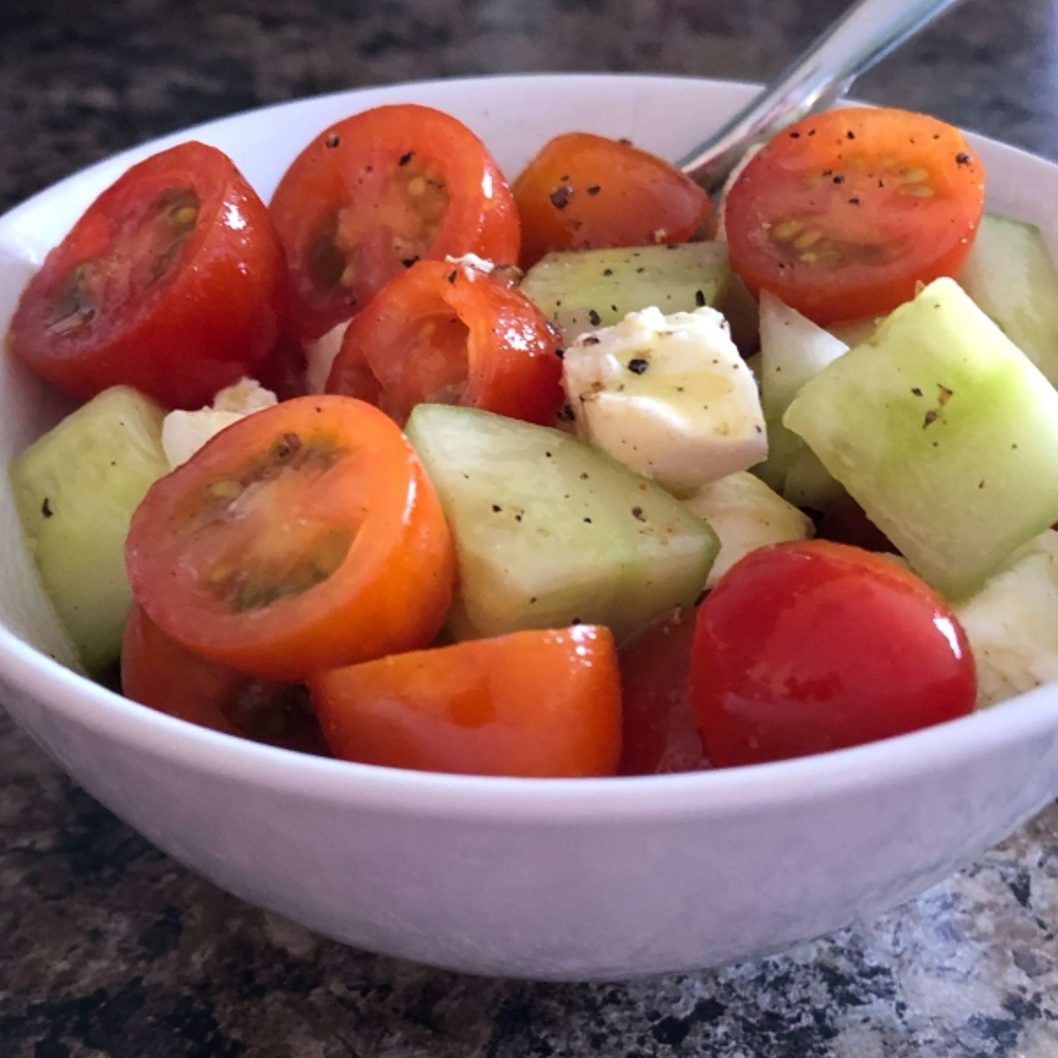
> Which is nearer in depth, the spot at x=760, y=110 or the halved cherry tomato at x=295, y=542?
halved cherry tomato at x=295, y=542
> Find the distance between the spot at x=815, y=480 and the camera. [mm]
182
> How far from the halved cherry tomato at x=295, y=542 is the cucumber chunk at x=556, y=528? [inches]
0.9
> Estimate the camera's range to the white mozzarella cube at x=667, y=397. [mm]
173
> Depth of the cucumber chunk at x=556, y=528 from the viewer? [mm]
161
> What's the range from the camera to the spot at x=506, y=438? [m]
0.169
